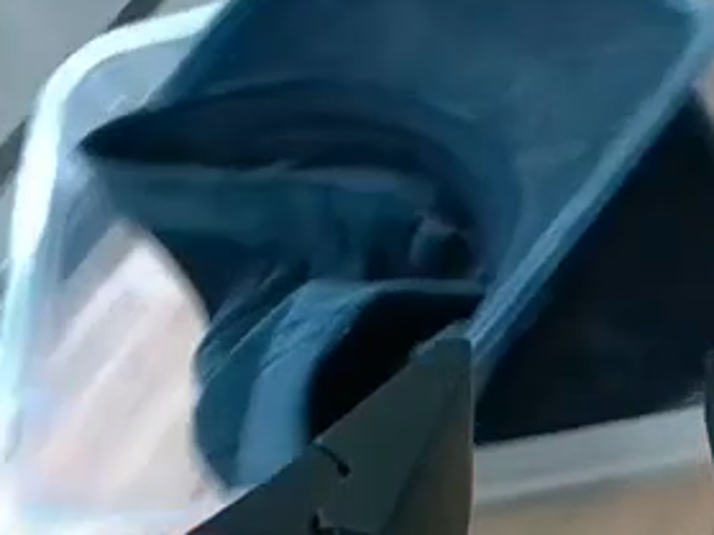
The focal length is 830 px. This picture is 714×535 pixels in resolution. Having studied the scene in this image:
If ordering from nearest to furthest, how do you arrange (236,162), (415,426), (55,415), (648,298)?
(415,426), (648,298), (236,162), (55,415)

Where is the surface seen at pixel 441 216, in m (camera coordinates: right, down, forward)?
(0.028, -0.017, 0.274)

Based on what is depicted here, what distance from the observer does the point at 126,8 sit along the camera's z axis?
194.9 cm

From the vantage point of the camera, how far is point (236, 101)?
0.289 metres

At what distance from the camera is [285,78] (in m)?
0.286

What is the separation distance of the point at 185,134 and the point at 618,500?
22.0cm

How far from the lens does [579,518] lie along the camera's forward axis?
0.334 m

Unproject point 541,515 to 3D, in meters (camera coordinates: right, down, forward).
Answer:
(0.077, 0.103, 0.340)

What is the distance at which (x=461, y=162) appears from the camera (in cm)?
26.5

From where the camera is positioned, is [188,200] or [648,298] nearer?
[648,298]

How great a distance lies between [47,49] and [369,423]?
80.98 inches

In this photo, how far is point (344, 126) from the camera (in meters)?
0.285

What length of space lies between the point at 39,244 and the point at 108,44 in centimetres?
8.3

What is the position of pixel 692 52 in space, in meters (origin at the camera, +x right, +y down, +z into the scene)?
(0.093, -0.060, 0.217)

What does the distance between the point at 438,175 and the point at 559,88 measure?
0.050 meters

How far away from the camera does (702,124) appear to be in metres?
0.255

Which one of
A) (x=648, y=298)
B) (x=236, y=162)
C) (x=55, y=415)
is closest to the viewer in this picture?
(x=648, y=298)

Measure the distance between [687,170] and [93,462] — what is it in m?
0.307

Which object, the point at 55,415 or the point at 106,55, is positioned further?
the point at 55,415

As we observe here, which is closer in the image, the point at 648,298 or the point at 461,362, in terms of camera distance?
the point at 461,362

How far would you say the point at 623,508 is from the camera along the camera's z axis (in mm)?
330

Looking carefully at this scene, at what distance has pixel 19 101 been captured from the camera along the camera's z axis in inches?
75.51

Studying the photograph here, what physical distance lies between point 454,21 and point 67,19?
6.257 feet
